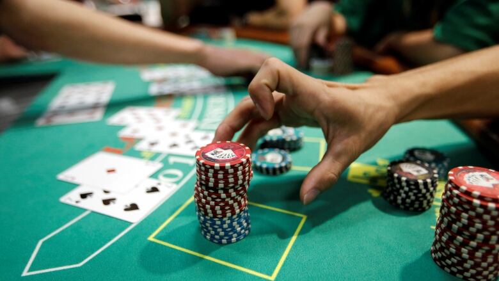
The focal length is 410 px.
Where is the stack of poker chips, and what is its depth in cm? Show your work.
Position in the image: (223, 191)
Opposite edges: (223, 141), (223, 242)
Span in the image = 242 - 141 = 101 px
True span ~ 6.7 cm
Distance = focal length * true span / span in the image = 410 * 6.7 / 101 = 27.2 cm
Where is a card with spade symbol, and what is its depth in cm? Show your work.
Position in the image: (121, 201)
Opposite edges: (59, 200), (176, 189)
Span in the image = sqrt((176 - 59)**2 + (200 - 189)**2) = 118 px
True span ~ 9.3 cm
Distance = focal length * true span / span in the image = 410 * 9.3 / 118 = 32.3 cm
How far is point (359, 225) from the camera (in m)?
0.29
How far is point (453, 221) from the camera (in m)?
0.24
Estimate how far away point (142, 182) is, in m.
0.35
